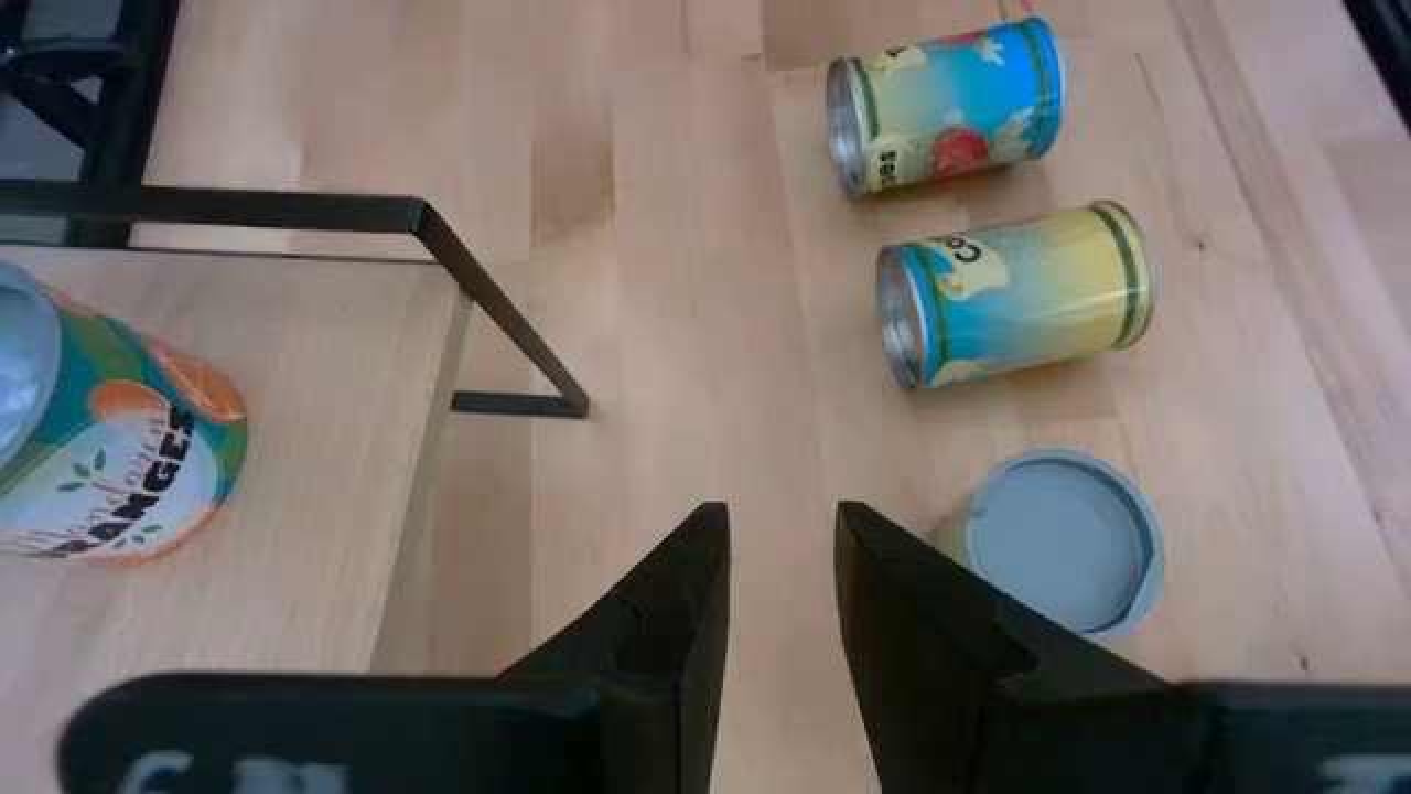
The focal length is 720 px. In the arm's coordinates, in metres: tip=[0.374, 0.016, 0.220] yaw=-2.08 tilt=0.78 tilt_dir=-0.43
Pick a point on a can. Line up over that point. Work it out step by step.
Can: at (942, 106)
Where the gripper would land: (778, 658)
Error right in the picture ≈ 0.085 m
Error up in the picture ≈ 0.237 m
Picture right, in the arm's axes = (cos(yaw), sin(yaw)) = (cos(-2.08), sin(-2.08)) = (-0.487, -0.873)
Picture up, in the arm's axes = (-sin(yaw), cos(yaw)) = (0.873, -0.487)
Move = error right * picture right + error up * picture up = 0.085 * (-0.487, -0.873) + 0.237 * (0.873, -0.487) = (0.166, -0.190) m
Goal = tip + move = (0.374, 0.016) + (0.166, -0.190) = (0.540, -0.174) m
Length of the move = sqrt(0.166^2 + (-0.190)^2) = 0.252 m
Lined up before moving (within 0.02 m)? 0.252 >= 0.02, so no
